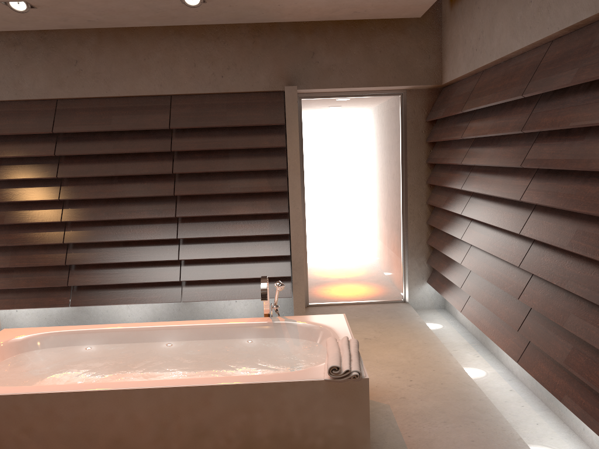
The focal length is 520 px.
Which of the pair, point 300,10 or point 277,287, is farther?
point 300,10

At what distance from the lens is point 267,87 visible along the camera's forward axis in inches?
175

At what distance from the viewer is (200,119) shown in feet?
14.5

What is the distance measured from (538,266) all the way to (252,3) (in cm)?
252

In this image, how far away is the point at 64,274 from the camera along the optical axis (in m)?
4.58

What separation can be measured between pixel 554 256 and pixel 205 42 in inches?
126

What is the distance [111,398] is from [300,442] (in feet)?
2.69

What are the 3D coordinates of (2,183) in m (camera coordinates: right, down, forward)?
(-2.57, -0.36, 4.49)

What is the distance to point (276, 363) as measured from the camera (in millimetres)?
2580

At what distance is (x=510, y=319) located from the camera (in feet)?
10.2

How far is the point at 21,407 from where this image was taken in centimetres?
216

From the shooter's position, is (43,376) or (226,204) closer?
(43,376)

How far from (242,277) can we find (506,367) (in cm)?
223

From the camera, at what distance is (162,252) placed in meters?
4.56

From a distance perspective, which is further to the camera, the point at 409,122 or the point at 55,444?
the point at 409,122

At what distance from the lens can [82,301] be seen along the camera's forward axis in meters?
4.58

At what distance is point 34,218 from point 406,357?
330cm

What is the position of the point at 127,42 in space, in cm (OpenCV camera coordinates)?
(-145, -153, 436)

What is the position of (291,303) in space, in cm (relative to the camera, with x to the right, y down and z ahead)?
(-7, 73, 479)

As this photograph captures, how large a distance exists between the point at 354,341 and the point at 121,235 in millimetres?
2754

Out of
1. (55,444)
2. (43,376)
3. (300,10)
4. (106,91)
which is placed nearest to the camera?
(55,444)

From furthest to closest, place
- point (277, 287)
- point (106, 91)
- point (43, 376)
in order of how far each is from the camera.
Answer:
point (106, 91)
point (277, 287)
point (43, 376)

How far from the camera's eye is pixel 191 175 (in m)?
4.53
